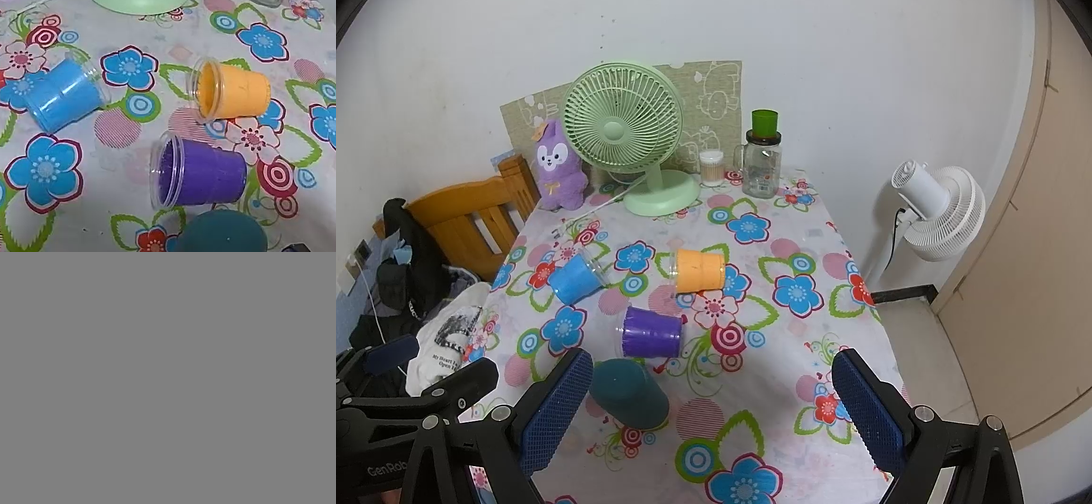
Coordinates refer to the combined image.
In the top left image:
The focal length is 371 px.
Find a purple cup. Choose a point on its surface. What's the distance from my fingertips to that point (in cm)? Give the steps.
Where the fingertips would meet: pixel (118, 230), depth: about 13.1 cm
Purple cup: pixel (201, 169), depth: about 32.6 cm
Ahead = object depth - fingertip depth = 32.6 - 13.1 = 19.5 cm
Right of the fingertips: about 7.3 cm
Down from the fingertips: about -0.2 cm
Total distance = sqrt(ahead^2 + right^2 + down^2) = sqrt(19.5^2 + 7.3^2 + (-0.2)^2) = 20.8 cm
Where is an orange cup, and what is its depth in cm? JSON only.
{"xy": [230, 88], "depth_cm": 39.0}
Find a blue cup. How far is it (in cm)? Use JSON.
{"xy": [67, 95], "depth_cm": 38.5}
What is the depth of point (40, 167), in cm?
39.7
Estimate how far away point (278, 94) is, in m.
0.468
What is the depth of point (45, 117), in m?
0.385
